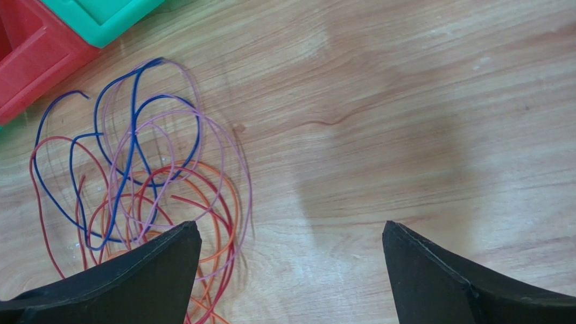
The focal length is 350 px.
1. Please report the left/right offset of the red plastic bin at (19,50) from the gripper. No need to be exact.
left 175 millimeters
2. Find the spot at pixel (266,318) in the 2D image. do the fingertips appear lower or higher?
higher
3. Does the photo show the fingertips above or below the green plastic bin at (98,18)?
below
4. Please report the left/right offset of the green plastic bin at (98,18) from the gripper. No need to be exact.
left 114 millimeters
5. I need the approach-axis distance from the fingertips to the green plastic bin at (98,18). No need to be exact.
127 millimeters
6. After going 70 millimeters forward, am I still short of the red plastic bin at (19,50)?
yes
